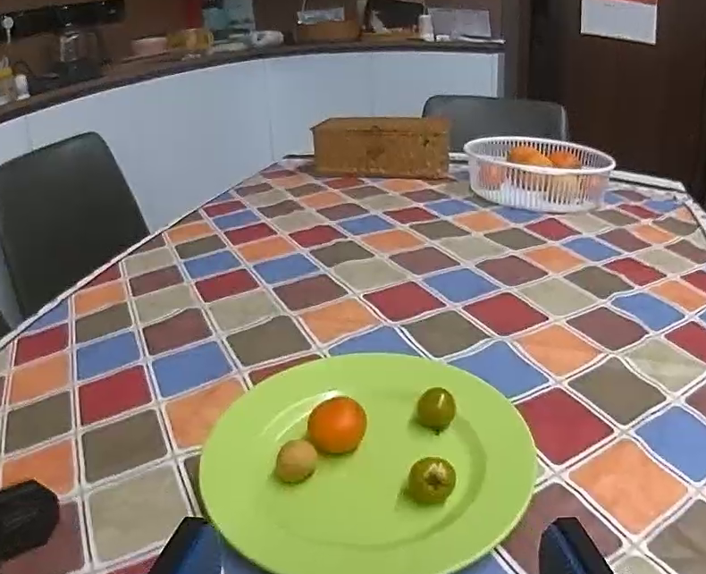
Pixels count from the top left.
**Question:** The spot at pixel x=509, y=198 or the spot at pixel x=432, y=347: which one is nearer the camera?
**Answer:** The nearer one is the spot at pixel x=432, y=347.

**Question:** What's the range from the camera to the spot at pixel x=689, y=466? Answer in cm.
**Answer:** Its depth is about 33.4 cm.

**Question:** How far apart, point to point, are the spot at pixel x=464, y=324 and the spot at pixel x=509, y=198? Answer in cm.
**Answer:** approx 41.4 cm

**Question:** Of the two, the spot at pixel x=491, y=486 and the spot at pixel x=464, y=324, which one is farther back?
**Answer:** The spot at pixel x=464, y=324 is farther.

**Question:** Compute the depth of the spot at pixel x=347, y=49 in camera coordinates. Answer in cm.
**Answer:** 198.7 cm from the camera.

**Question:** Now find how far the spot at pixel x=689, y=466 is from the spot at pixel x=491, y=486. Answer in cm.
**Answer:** Around 16.2 cm, point to point.

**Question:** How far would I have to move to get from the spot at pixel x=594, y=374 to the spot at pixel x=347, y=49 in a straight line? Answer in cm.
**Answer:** Best guess: 184.9 cm.

